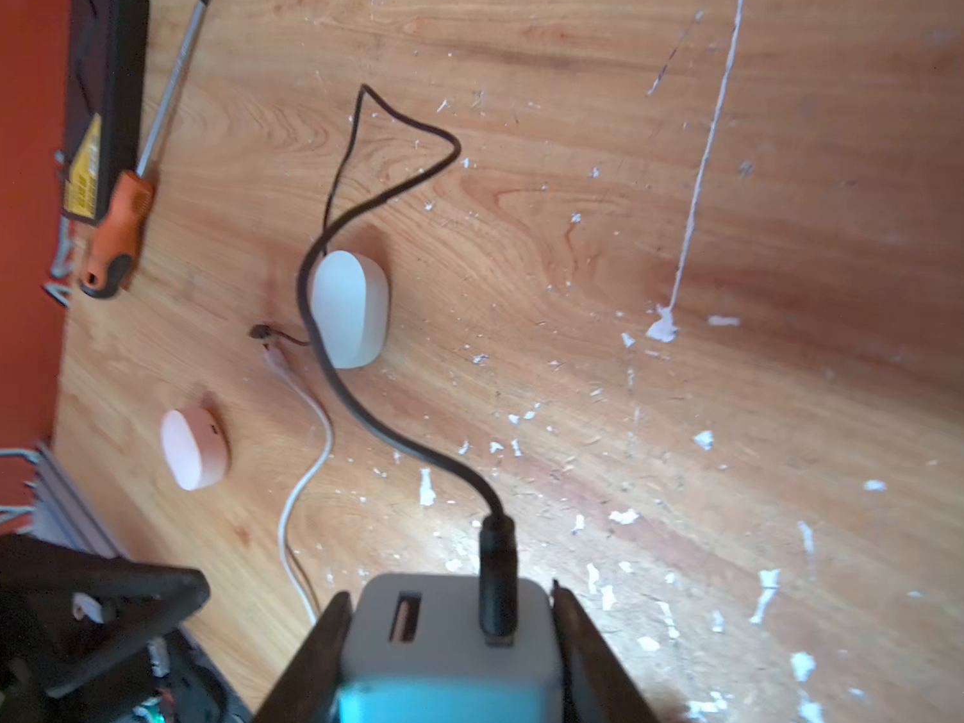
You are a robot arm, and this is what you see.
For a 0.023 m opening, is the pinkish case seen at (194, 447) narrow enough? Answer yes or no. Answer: No.
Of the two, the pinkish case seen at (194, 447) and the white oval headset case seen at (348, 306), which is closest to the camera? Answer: The white oval headset case.
